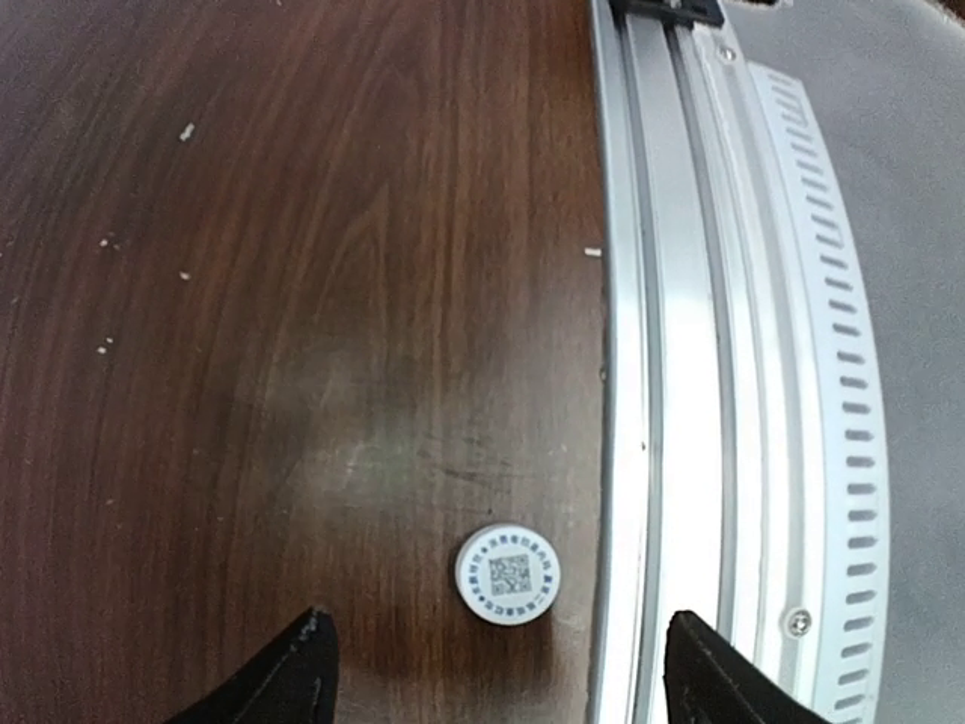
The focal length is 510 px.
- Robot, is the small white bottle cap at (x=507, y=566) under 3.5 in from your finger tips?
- yes
